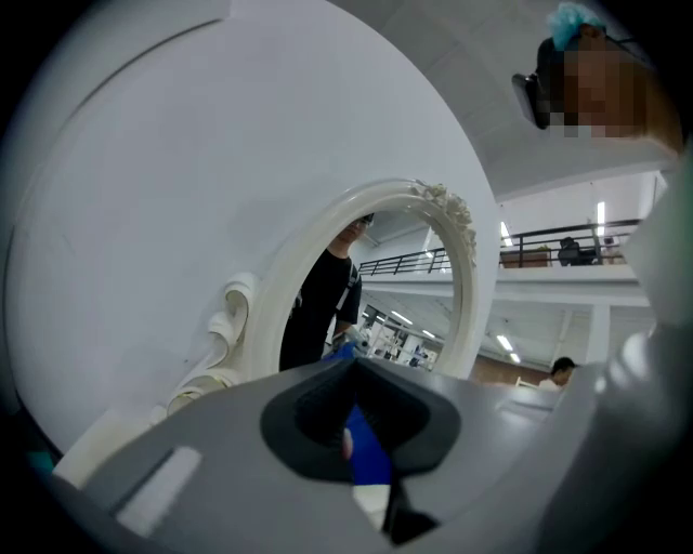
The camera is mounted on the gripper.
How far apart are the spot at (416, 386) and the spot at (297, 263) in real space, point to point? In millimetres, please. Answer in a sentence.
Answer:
The distance from the spot at (416, 386) to the spot at (297, 263) is 193 mm.
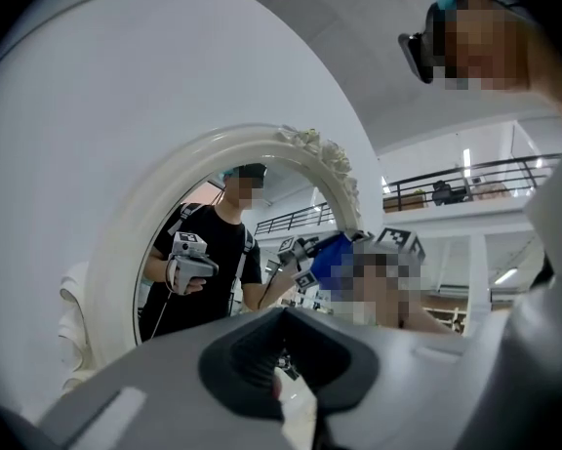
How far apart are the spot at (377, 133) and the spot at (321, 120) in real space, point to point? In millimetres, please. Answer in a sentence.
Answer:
The distance from the spot at (377, 133) to the spot at (321, 120) is 4079 mm.
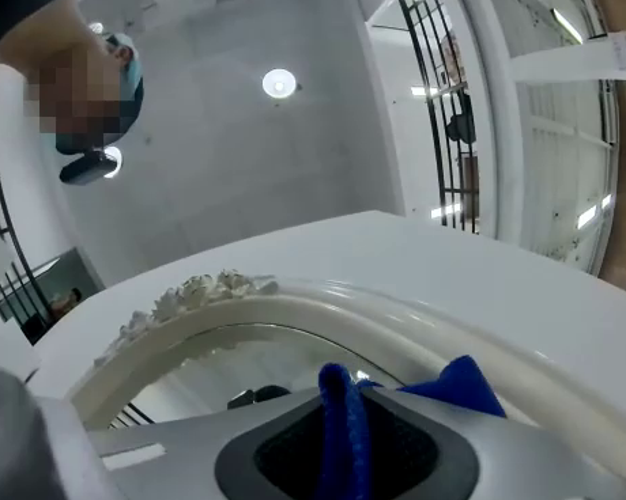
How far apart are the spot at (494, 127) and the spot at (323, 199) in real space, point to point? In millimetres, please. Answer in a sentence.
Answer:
The distance from the spot at (494, 127) to the spot at (323, 199) is 2942 mm.
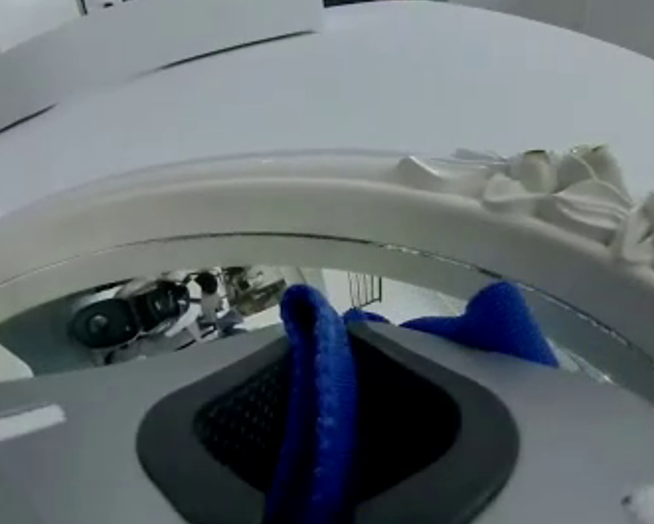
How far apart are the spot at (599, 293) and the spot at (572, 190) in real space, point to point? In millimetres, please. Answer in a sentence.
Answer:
The distance from the spot at (599, 293) to the spot at (572, 190) is 45 mm.
